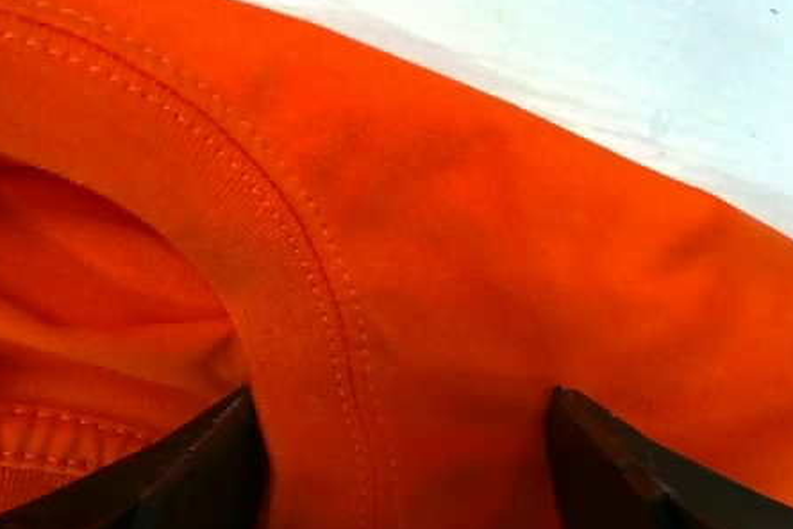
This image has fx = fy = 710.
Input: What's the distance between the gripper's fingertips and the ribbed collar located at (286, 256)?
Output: 50 millimeters.
